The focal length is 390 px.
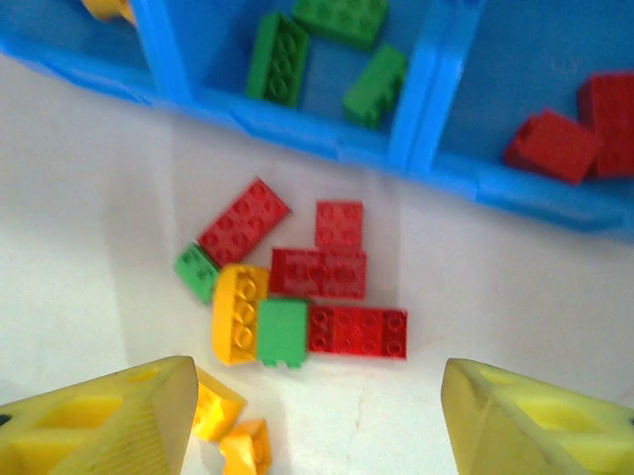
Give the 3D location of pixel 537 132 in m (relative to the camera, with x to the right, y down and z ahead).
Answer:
(0.133, -0.063, 0.230)

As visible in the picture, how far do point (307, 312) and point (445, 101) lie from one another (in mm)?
147

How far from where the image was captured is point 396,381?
26.2 centimetres

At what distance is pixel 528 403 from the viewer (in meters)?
0.071

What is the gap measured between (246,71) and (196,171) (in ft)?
0.280

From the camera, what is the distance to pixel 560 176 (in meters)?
0.226

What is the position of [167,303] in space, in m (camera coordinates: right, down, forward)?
(-0.112, 0.050, 0.296)

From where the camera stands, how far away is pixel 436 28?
0.168m

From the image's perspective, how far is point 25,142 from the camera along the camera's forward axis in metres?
0.334

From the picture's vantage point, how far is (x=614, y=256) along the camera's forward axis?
24.7 centimetres

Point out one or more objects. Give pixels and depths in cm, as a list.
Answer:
- blue containers (296, 124): 23.4 cm

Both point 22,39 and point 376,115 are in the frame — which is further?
point 22,39

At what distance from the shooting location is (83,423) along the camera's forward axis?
7.3cm

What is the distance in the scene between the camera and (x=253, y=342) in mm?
267

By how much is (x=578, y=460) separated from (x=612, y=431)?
1.1cm

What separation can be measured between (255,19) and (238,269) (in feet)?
0.612

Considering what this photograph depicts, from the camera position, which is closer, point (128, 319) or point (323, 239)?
point (323, 239)

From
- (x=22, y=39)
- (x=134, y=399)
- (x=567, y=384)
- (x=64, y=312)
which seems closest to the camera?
(x=134, y=399)
